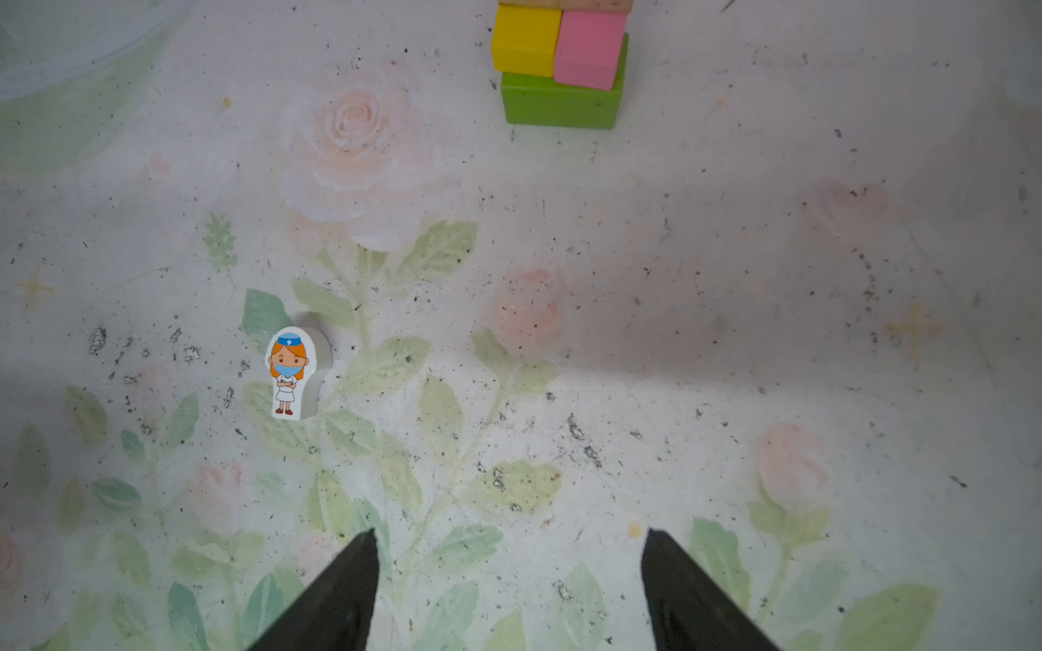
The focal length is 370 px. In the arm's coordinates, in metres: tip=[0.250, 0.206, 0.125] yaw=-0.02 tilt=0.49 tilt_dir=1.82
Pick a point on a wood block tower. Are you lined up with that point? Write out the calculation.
Wood block tower: at (559, 42)
Going straight down, the gripper lands at: (535, 440)
Gap right in the image: about 0.014 m
Gap up in the image: about 0.178 m
Image right, in the arm's axes = (cos(yaw), sin(yaw)) = (cos(-0.02), sin(-0.02)) = (1.000, -0.020)
Image up, in the arm's axes = (-sin(yaw), cos(yaw)) = (0.020, 1.000)
Move = gap right * image right + gap up * image up = 0.014 * (1.000, -0.020) + 0.178 * (0.020, 1.000) = (0.018, 0.178) m
Goal = tip + move = (0.250, 0.206) + (0.018, 0.178) = (0.268, 0.384) m
Distance to move = sqrt(0.018^2 + 0.178^2) = 0.179 m
Lined up (within 0.02 m)? 0.179 >= 0.02, so no
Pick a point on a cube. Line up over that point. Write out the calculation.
Cube: at (526, 25)
Going straight down, the gripper lands at: (535, 440)
Gap right in the image: about -0.001 m
Gap up in the image: about 0.187 m
Image right, in the arm's axes = (cos(yaw), sin(yaw)) = (cos(-0.02), sin(-0.02)) = (1.000, -0.020)
Image up, in the arm's axes = (-sin(yaw), cos(yaw)) = (0.020, 1.000)
Move = gap right * image right + gap up * image up = -0.001 * (1.000, -0.020) + 0.187 * (0.020, 1.000) = (0.003, 0.187) m
Goal = tip + move = (0.250, 0.206) + (0.003, 0.187) = (0.253, 0.393) m
Distance to move = sqrt(0.003^2 + 0.187^2) = 0.187 m
Lined up before moving (within 0.02 m)? 0.187 >= 0.02, so no
